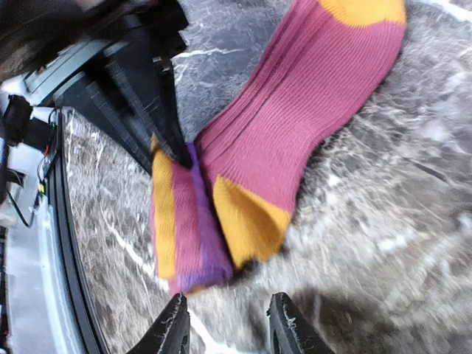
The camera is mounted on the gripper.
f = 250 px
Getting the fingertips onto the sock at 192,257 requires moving 1.5 cm left, 1.4 cm up and 1.4 cm forward.
